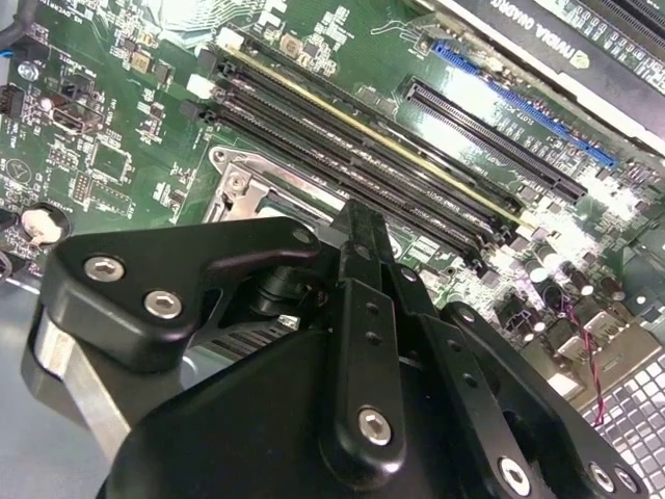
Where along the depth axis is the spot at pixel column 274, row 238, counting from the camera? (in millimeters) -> Approximately 105 mm.
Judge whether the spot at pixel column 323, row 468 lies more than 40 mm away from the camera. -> Yes.
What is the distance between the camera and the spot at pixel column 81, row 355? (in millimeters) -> Approximately 67 mm.
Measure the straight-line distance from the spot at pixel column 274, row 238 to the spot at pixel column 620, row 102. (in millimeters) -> Approximately 94 mm.
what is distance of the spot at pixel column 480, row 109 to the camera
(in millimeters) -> Approximately 173 mm.
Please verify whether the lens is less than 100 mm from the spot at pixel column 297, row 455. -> Yes.
